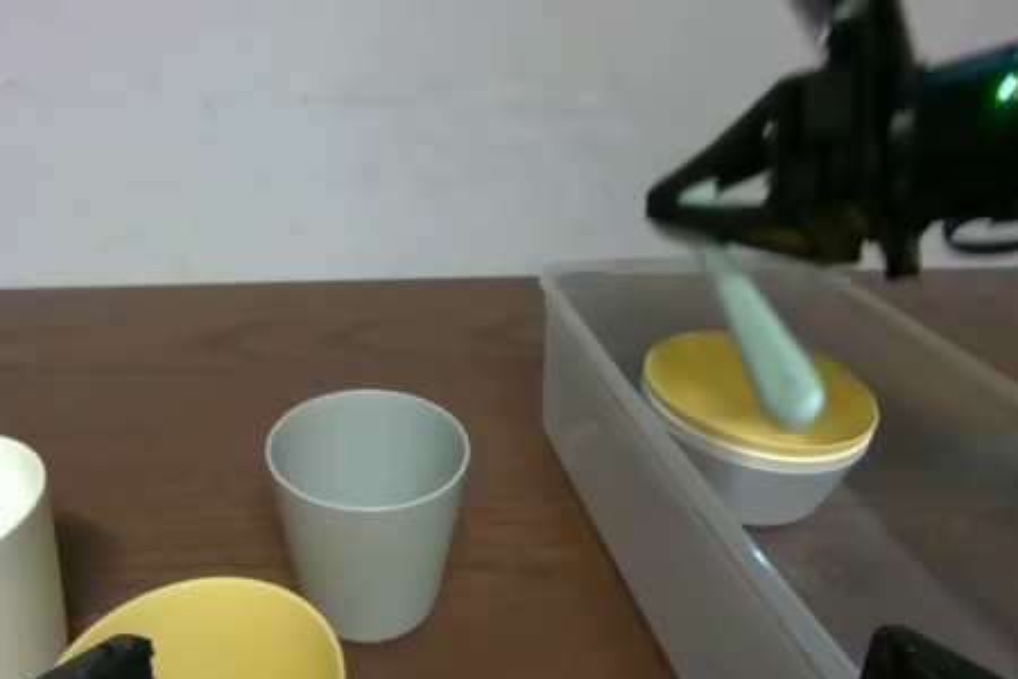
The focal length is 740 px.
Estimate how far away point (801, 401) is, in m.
0.267
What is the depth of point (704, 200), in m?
0.318
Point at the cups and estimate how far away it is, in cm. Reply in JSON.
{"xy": [365, 510], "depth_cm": 25.2}
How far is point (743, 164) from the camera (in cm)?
30.1
